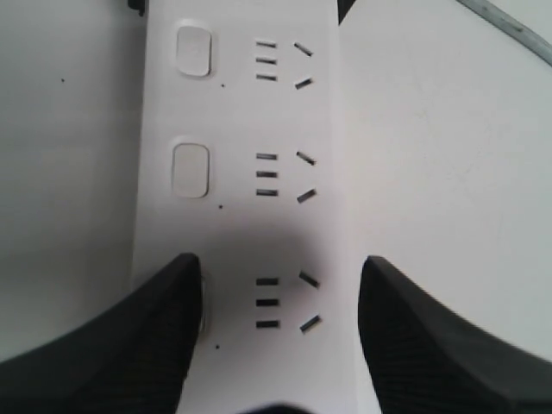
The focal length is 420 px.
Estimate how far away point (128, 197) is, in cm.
15.6
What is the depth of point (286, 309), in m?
0.138
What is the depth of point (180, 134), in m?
0.139
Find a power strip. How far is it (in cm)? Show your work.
Position in the image: (236, 191)
Endpoints: (137, 208), (335, 205)
Span in pixels = sqrt((335 - 137)^2 + (208 - 205)^2) = 198 px
True span: about 6.6 cm
Depth = focal length * true span / span in pixels = 420 * 6.6 / 198 = 14.0 cm
